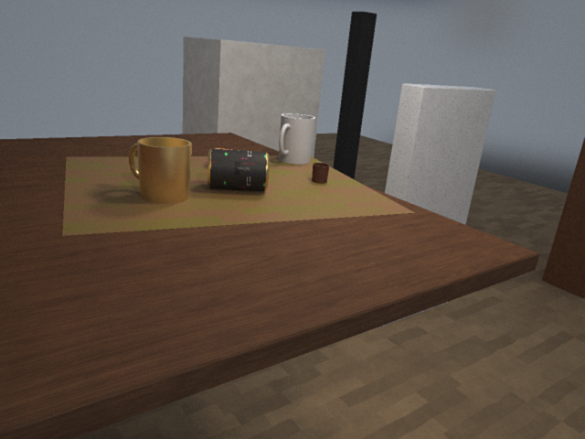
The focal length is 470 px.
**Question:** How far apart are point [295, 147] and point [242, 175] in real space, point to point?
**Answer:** about 11.9 inches

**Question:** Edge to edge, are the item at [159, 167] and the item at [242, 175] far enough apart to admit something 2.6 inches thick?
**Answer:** no

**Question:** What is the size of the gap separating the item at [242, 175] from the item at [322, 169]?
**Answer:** about 4.5 inches

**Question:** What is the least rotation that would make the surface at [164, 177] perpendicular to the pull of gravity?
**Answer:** about 88°

